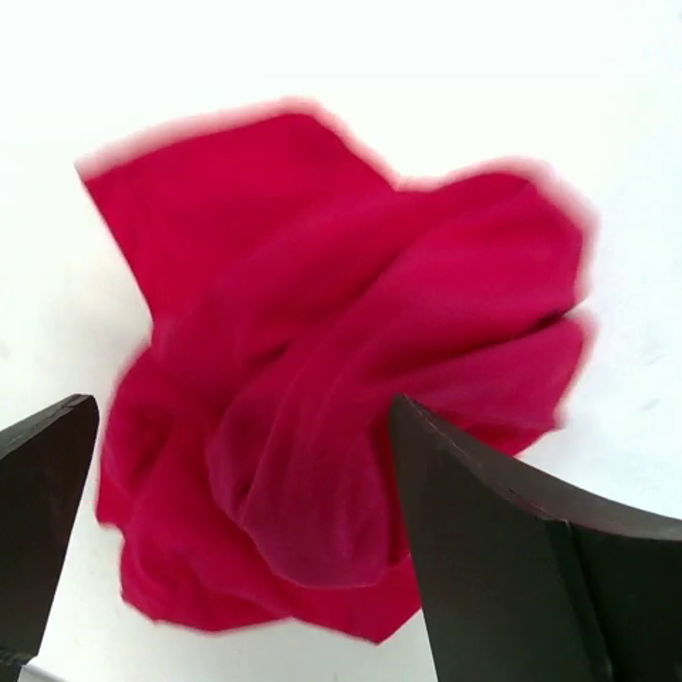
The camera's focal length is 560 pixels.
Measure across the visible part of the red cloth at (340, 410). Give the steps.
Real size ≈ 25.6 cm
Endpoints: (330, 130), (349, 632)
Size in pixels = sqrt((349 - 330)^2 + (632 - 130)^2) = 502 px
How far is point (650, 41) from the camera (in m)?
0.25
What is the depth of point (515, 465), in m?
0.10
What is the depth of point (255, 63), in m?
0.28
